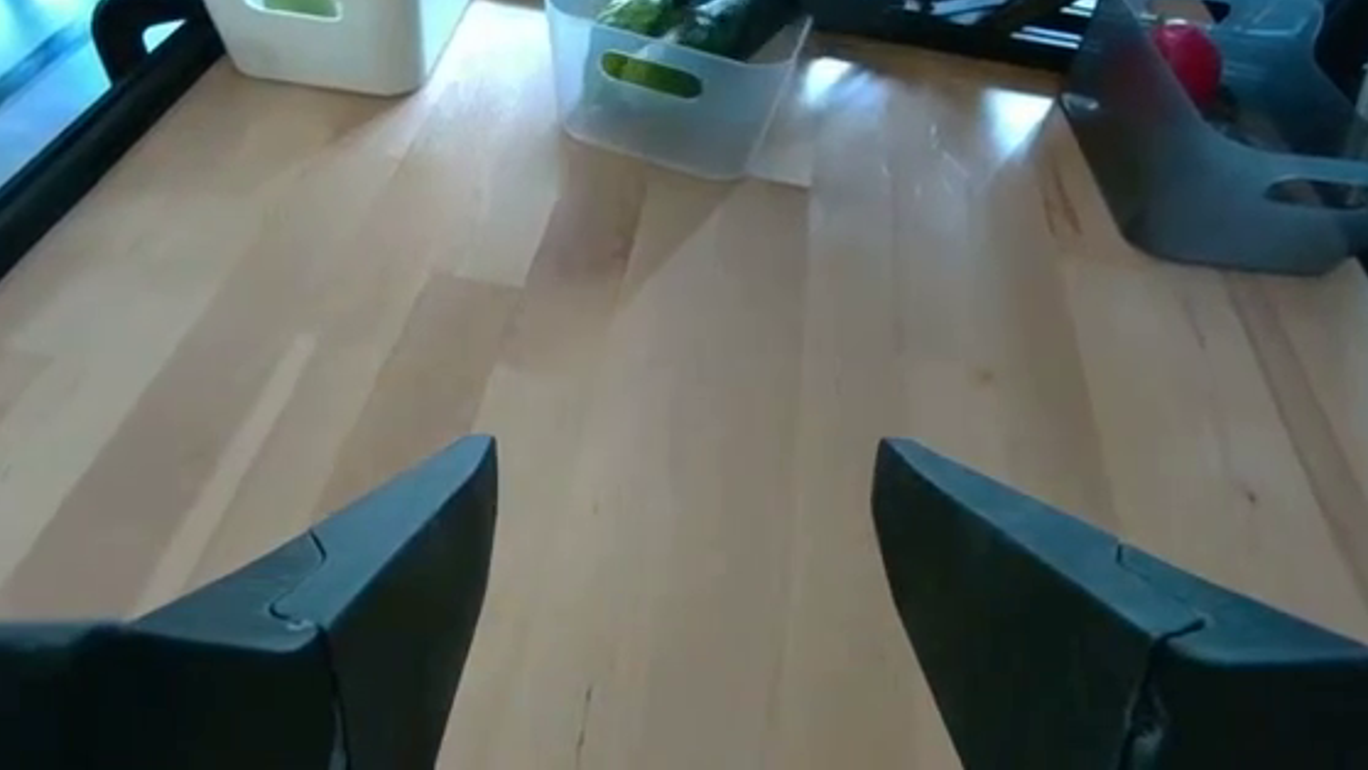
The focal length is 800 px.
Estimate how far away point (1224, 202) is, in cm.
41.4
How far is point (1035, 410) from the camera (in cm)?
37.4
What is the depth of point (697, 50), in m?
0.40
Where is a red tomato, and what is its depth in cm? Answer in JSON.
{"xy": [1182, 42], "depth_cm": 48.2}
